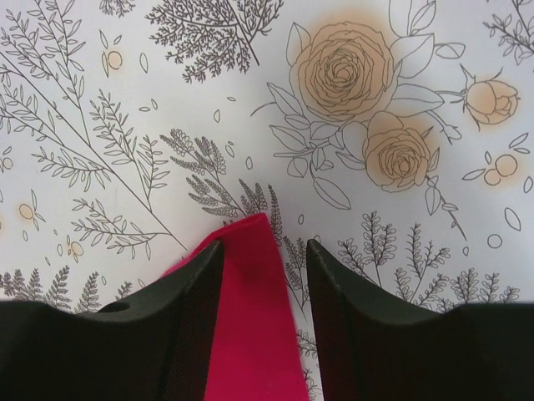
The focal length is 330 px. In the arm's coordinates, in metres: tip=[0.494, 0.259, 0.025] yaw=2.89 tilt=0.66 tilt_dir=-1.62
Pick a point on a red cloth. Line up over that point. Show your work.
Red cloth: at (254, 363)
Going straight down, the gripper lands at: (265, 242)
Gap right in the picture ≈ -0.007 m
Gap up in the picture ≈ -0.068 m
Picture right, in the arm's axes = (cos(yaw), sin(yaw)) = (cos(2.89), sin(2.89)) = (-0.969, 0.249)
Picture up, in the arm's axes = (-sin(yaw), cos(yaw)) = (-0.249, -0.969)
Move = gap right × picture right + gap up × picture up = -0.007 × (-0.969, 0.249) + (-0.068) × (-0.249, -0.969) = (0.024, 0.064) m
New position = tip + move = (0.494, 0.259) + (0.024, 0.064) = (0.518, 0.323) m
Distance to move = √(0.024² + 0.064²) = 0.068 m
Lined up before moving (within 0.02 m)? 0.068 ≥ 0.02, so no
